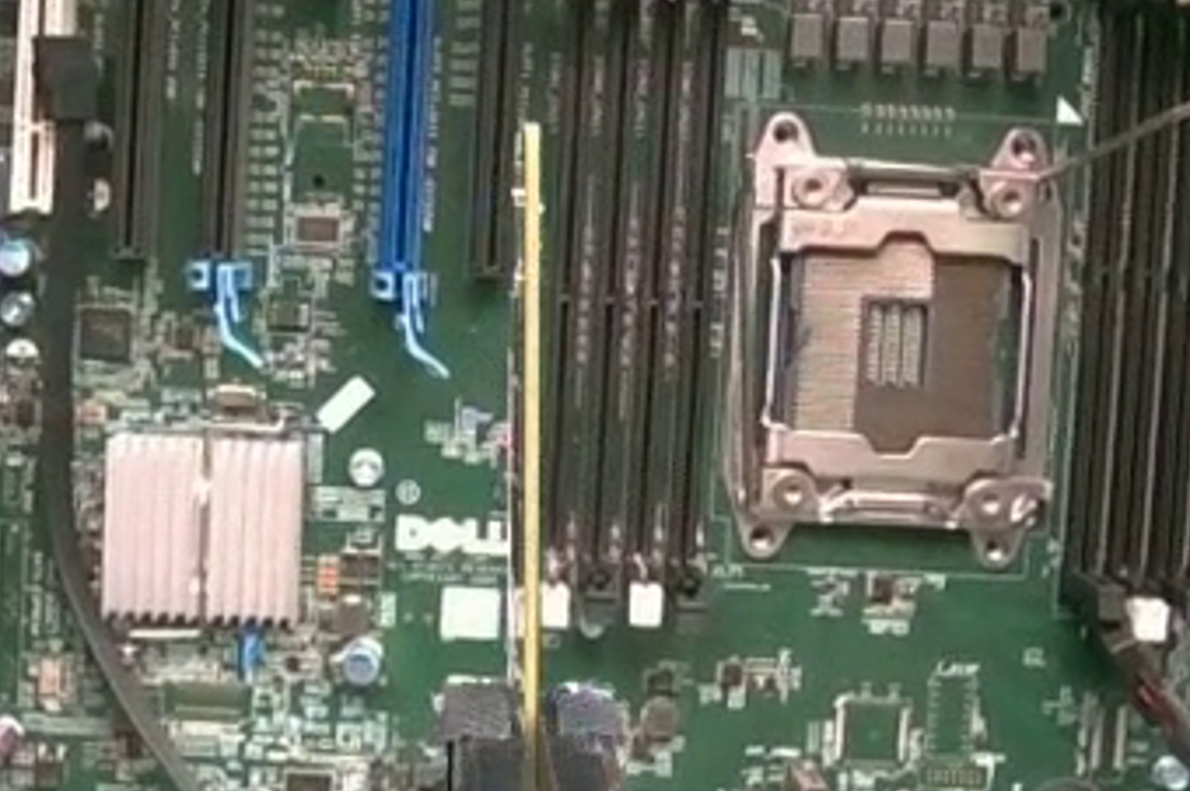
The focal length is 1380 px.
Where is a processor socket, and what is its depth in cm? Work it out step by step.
Pixel: (894, 285)
Edges: (885, 525), (901, 165)
Span in pixels = √((901 - 885)² + (525 - 165)²) = 360 px
True span ≈ 8.3 cm
Distance from the camera = focal length · true span / span in pixels = 1380 · 8.3 / 360 = 31.8 cm
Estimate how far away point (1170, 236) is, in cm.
32.0
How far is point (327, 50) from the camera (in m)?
0.32
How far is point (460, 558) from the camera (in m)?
0.32
